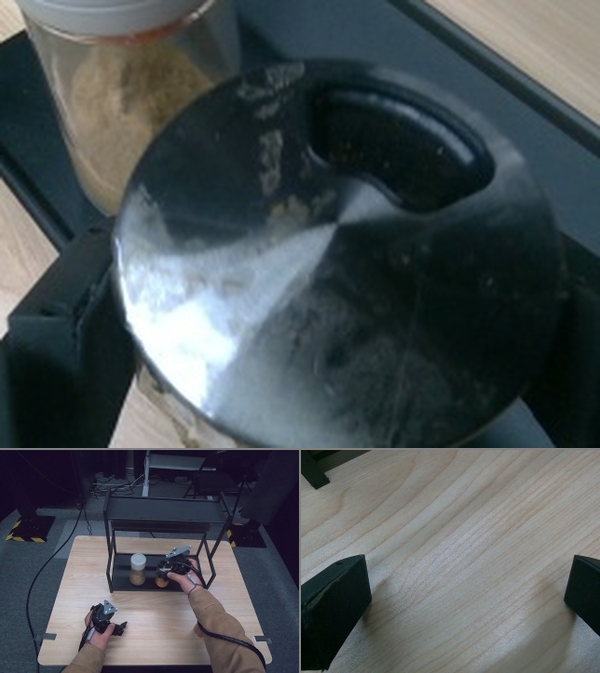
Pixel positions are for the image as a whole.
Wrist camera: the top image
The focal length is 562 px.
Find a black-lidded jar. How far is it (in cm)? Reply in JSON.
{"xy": [338, 253], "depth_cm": 7.1}
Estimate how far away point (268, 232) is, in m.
0.07
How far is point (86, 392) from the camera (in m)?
0.07
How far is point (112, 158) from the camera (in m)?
0.18
